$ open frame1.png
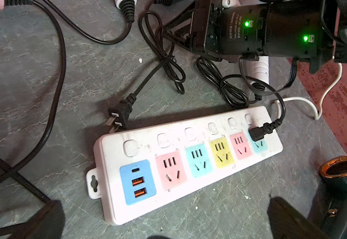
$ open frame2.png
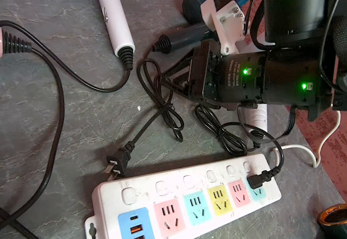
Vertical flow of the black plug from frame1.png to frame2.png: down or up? Down.
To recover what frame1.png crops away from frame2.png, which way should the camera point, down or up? Up.
